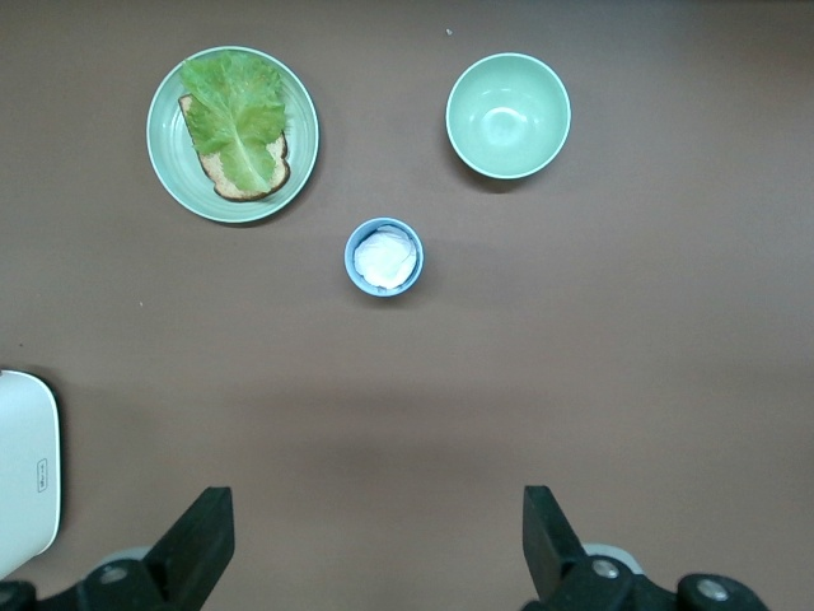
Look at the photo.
real distance the plate at pixel (173, 158) to the pale green bowl at pixel (506, 105): 16 in
the pale green bowl at pixel (506, 105) measured width: 5 in
sensor-to-plate at pixel (173, 158) distance: 23 in
